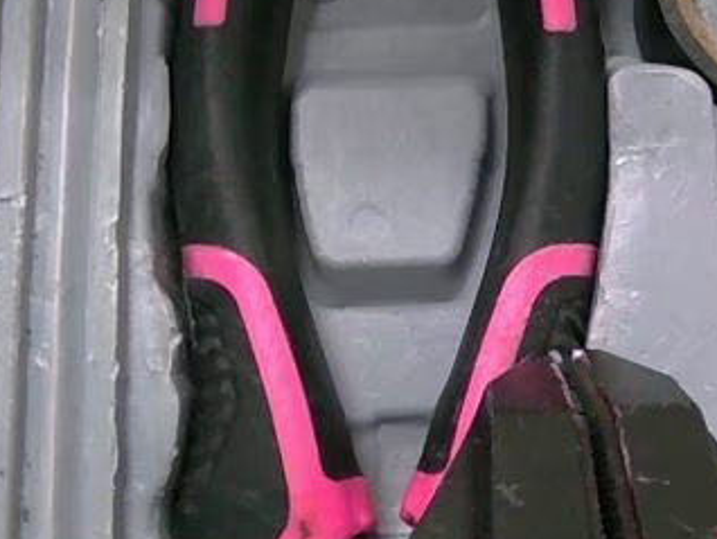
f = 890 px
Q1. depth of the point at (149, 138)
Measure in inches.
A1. 4.7 inches

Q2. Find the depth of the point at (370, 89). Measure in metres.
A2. 0.123 metres

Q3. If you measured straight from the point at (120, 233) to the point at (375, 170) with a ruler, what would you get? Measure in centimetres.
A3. 3.3 centimetres

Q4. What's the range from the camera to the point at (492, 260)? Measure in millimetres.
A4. 111 millimetres

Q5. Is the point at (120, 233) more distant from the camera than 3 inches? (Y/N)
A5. Y

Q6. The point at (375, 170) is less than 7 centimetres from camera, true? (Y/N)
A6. N

